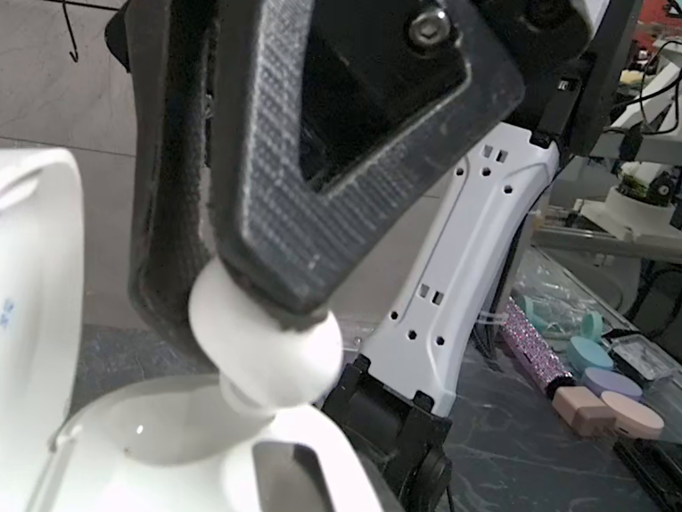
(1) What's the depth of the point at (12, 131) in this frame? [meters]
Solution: Close to 0.598m.
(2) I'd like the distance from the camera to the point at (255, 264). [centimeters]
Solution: Approximately 7.1cm.
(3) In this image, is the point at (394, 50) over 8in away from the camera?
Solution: no
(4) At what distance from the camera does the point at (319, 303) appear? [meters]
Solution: Estimated at 0.077m.
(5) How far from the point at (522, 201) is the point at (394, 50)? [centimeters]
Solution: Around 35.6cm, point to point.
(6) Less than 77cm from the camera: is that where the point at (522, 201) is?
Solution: yes
